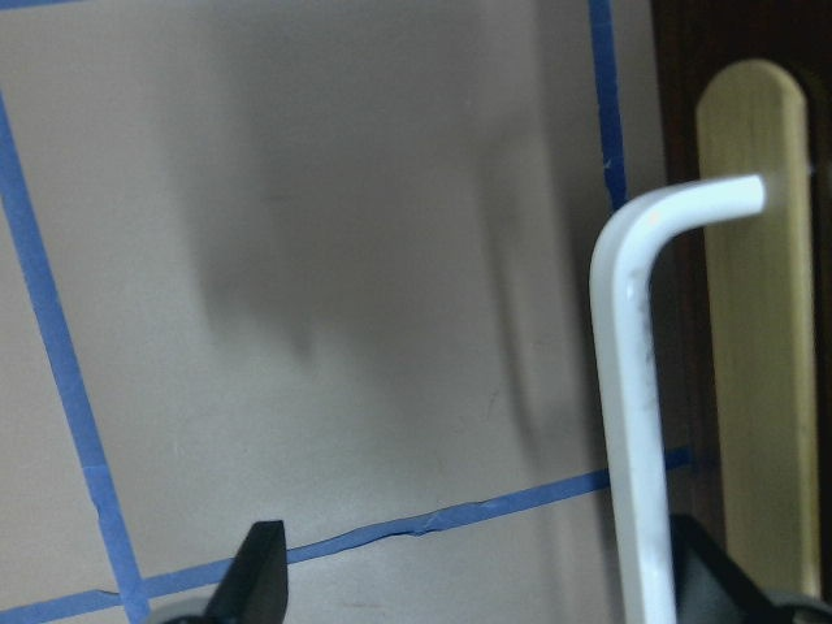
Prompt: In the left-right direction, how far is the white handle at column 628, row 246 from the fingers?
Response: 1.5 inches right or so.

